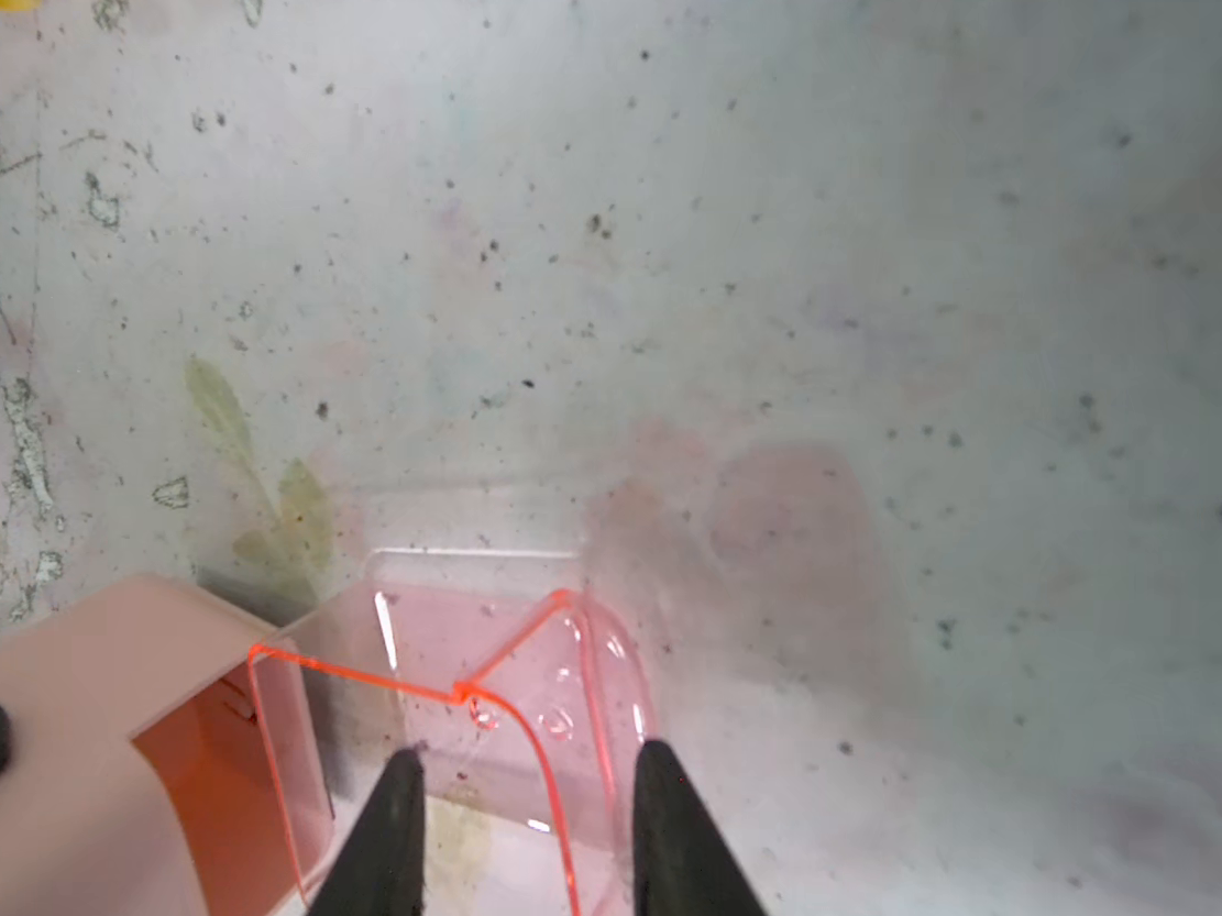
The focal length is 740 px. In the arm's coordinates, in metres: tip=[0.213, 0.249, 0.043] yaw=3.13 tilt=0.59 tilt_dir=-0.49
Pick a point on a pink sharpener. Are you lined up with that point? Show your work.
Pink sharpener: at (91, 681)
Where the gripper would land: (621, 662)
Error right in the picture ≈ -0.090 m
Error up in the picture ≈ -0.014 m
Picture right, in the arm's axes = (cos(yaw), sin(yaw)) = (cos(3.13), sin(3.13)) = (-1.000, 0.012)
Picture up, in the arm's axes = (-sin(yaw), cos(yaw)) = (-0.012, -1.000)
Move = error right × picture right + error up × picture up = -0.090 × (-1.000, 0.012) + (-0.014) × (-0.012, -1.000) = (0.090, 0.013) m
New position = tip + move = (0.213, 0.249) + (0.090, 0.013) = (0.303, 0.262) m
Distance to move = √(0.090² + 0.013²) = 0.091 m
Lined up (within 0.02 m)? 0.091 ≥ 0.02, so no
